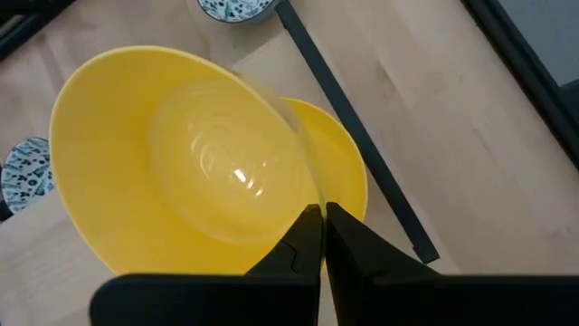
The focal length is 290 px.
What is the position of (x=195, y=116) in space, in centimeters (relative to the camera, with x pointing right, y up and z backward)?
(-4.6, 2.3, -13.9)

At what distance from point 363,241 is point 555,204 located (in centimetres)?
34.8

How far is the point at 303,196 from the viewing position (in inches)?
5.33

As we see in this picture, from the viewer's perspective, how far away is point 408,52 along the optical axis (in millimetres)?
344

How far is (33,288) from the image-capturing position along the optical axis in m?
0.409

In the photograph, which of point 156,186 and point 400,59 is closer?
point 156,186

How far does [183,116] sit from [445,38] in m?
0.325

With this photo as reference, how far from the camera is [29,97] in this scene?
1.606 ft

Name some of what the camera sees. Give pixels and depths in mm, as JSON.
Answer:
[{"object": "yellow mini bowl", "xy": [182, 163], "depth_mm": 150}]

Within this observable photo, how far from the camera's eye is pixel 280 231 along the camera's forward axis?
0.477 ft

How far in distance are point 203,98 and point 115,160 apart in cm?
5.5

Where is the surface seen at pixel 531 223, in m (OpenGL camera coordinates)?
(0.257, -0.063, -0.308)

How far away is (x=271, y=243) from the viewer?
147mm

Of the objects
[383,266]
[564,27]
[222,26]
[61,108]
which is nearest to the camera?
[383,266]

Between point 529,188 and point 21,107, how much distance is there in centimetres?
75.4

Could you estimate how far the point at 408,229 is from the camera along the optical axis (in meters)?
0.337

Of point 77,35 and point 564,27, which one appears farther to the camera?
point 77,35

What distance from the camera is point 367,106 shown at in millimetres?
353
